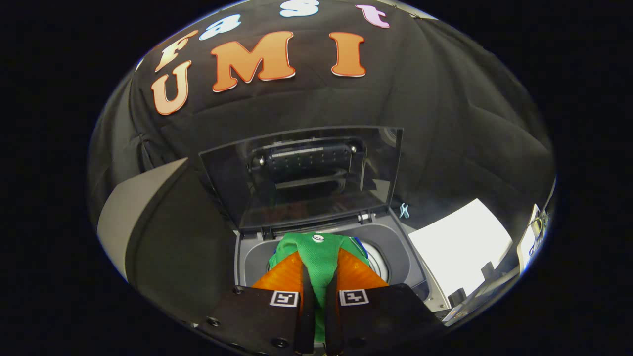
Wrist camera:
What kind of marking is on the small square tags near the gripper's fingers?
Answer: A black-and-white square code pattern
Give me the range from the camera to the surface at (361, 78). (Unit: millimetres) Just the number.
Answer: 607
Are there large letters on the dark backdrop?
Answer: Yes, there are large letters on the dark backdrop.
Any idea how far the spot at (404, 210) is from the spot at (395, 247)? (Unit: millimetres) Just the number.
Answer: 1085
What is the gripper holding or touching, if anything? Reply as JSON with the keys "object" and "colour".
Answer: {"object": "cloth", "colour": "green"}
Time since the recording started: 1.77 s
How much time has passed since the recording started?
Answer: 1.77 s
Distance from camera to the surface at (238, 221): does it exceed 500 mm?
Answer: Nope.
